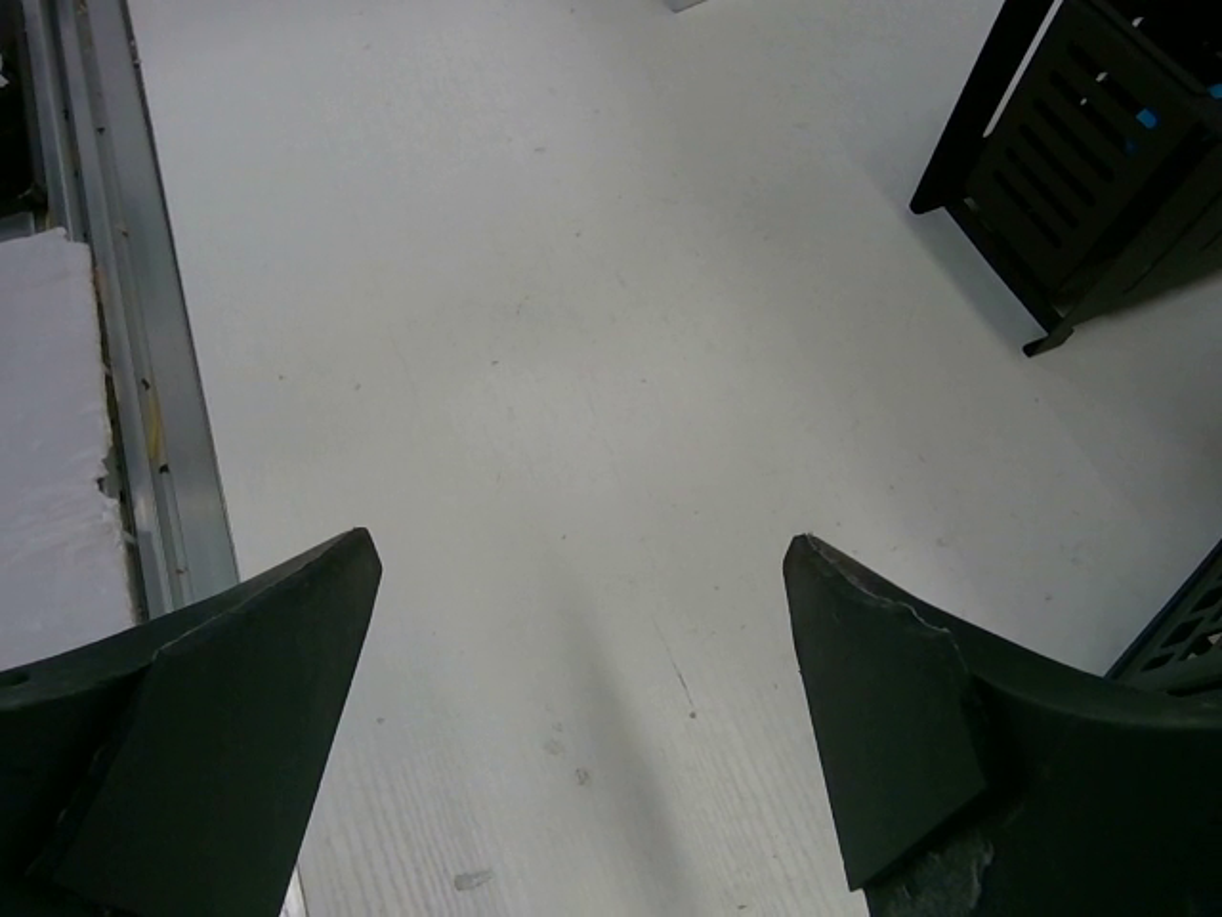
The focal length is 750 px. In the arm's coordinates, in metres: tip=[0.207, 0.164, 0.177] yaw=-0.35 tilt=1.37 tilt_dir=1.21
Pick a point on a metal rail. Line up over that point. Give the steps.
Metal rail: pixel (115, 287)
Going straight down, the gripper lands at: (584, 704)
Gap right in the picture ≈ -0.249 m
Gap up in the picture ≈ 0.207 m
Picture right, in the arm's axes = (cos(yaw), sin(yaw)) = (cos(-0.35), sin(-0.35)) = (0.939, -0.343)
Picture up, in the arm's axes = (-sin(yaw), cos(yaw)) = (0.343, 0.939)
Move = gap right × picture right + gap up × picture up = -0.249 × (0.939, -0.343) + 0.207 × (0.343, 0.939) = (-0.163, 0.280) m
Target = tip + move = (0.207, 0.164) + (-0.163, 0.280) = (0.044, 0.444) m
Distance to move = √((-0.163)² + 0.280²) = 0.324 m
Already lined up (within 0.02 m)? 0.324 ≥ 0.02, so no
